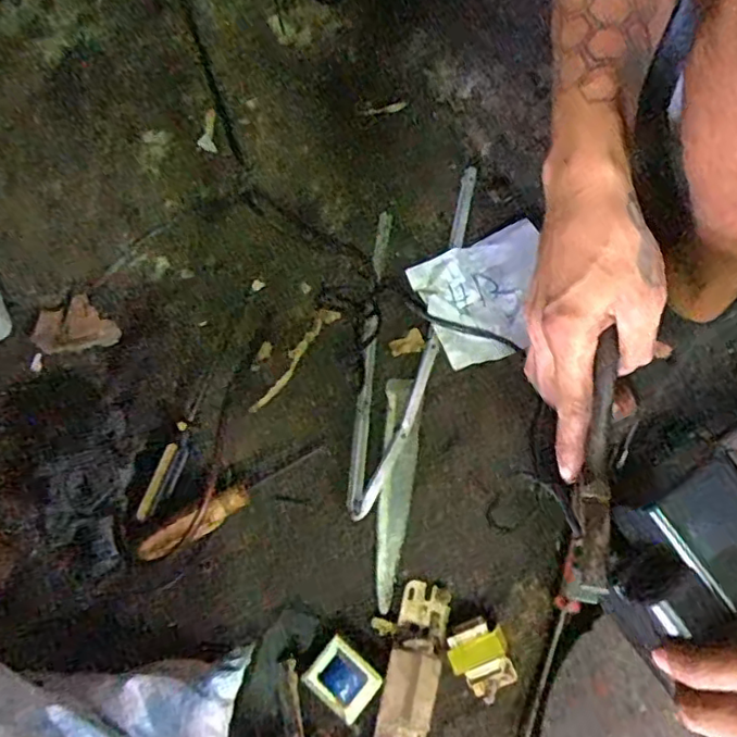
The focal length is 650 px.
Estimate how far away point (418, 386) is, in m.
0.58
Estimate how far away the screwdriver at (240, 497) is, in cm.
53.4
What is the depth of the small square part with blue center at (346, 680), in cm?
49.5
